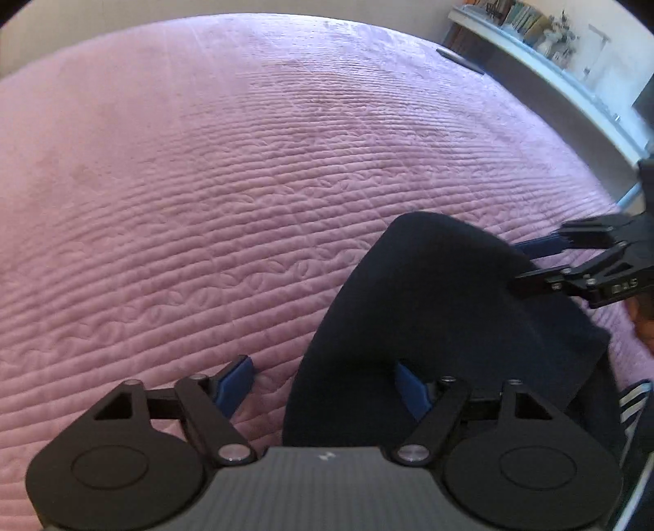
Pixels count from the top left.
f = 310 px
<question>Camera-to-dark garment at x=429, y=310 range?</question>
<answer>Somewhere near 16.2 cm.</answer>
<question>how about the surface at x=527, y=270, is it farther than 40 cm from the camera</question>
<answer>Nope.</answer>
<question>Looking at this photo, what's the depth of the surface at x=377, y=125?</question>
<answer>Approximately 29.6 cm.</answer>
<question>Could you check if the surface at x=267, y=281 is closer to the camera than 40 cm?</question>
<answer>Yep.</answer>
<question>What is the depth value of the surface at x=579, y=195?</question>
<answer>Around 39.1 cm.</answer>
<question>How far do you reckon the dark garment at x=429, y=310 is from the surface at x=522, y=329?</question>
<answer>Approximately 8.5 cm.</answer>
<question>Kindly provide the distance between the surface at x=579, y=195 and the surface at x=255, y=519.</question>
<answer>Approximately 62.3 cm.</answer>
<question>How far into the scene is the surface at x=366, y=228, counting from the camera?</question>
<answer>About 21.3 cm.</answer>
